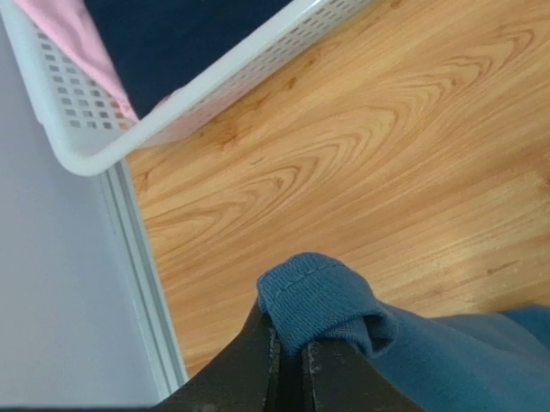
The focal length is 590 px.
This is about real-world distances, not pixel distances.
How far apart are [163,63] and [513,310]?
0.304m

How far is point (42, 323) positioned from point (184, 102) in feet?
0.798

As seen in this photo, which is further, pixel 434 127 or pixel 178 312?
pixel 178 312

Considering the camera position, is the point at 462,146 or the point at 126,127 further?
the point at 126,127

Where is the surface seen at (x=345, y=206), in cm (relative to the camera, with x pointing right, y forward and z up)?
(5.2, 42.8, -0.1)

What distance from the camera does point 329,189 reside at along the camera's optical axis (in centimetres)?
43.6

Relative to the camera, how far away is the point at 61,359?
1.611 ft

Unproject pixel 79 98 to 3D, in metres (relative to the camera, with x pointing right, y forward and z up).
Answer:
(-0.151, 0.460, 0.083)

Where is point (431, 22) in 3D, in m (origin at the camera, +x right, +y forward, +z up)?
(0.108, 0.404, 0.127)

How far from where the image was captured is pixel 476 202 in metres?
0.381

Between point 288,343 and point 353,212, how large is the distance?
325 millimetres

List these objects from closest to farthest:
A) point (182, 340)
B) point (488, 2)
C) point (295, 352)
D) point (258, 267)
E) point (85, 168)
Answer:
point (295, 352), point (488, 2), point (85, 168), point (258, 267), point (182, 340)

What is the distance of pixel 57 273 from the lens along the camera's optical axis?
52.5 cm

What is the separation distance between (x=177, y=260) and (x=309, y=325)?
0.405m

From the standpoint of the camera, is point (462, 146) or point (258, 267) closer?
point (462, 146)

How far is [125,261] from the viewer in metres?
0.580

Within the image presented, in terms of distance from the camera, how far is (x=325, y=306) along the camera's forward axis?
4.45 inches

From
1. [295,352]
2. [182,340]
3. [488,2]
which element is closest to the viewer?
[295,352]

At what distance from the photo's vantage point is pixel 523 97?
0.371 m

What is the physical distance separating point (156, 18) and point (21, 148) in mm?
194

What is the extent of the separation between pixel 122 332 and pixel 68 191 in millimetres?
146

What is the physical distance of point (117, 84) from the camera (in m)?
0.471

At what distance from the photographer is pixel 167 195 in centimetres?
51.2
